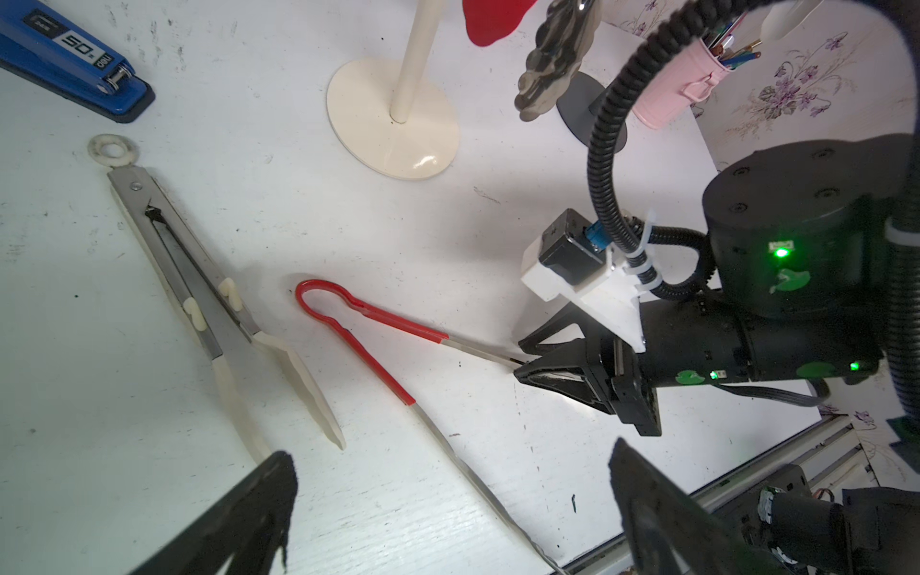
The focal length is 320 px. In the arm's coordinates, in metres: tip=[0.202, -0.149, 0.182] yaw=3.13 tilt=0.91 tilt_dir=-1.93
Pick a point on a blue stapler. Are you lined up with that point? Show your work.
Blue stapler: pixel (72, 52)
Spot straight below the gripper: (365, 437)
Error right in the picture ≈ -0.212 m
Error up in the picture ≈ 0.219 m
Picture right, in the arm's axes = (cos(yaw), sin(yaw)) = (cos(3.13), sin(3.13)) = (-1.000, 0.012)
Picture up, in the arm's axes = (-sin(yaw), cos(yaw)) = (-0.012, -1.000)
Move = error right × picture right + error up × picture up = -0.212 × (-1.000, 0.012) + 0.219 × (-0.012, -1.000) = (0.209, -0.222) m
Goal = tip + move = (0.202, -0.149) + (0.209, -0.222) = (0.411, -0.371) m
Length of the move = √(0.209² + (-0.222)²) = 0.305 m
Lined up (within 0.02 m)? 0.305 ≥ 0.02, so no
